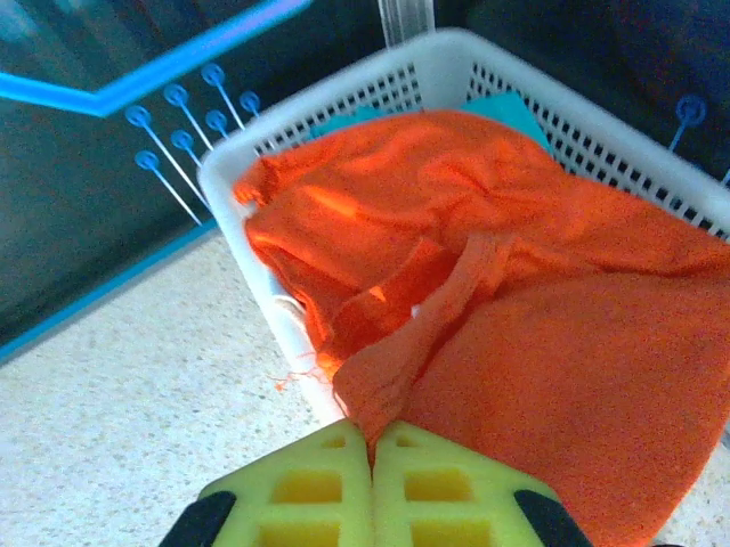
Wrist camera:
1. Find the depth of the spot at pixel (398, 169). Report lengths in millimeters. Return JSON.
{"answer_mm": 311}
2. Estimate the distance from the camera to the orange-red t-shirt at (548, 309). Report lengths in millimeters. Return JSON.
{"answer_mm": 205}
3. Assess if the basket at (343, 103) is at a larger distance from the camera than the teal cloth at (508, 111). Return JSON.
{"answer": true}
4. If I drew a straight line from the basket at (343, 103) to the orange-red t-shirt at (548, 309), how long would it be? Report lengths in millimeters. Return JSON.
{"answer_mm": 274}
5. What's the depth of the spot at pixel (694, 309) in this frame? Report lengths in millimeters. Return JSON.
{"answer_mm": 202}
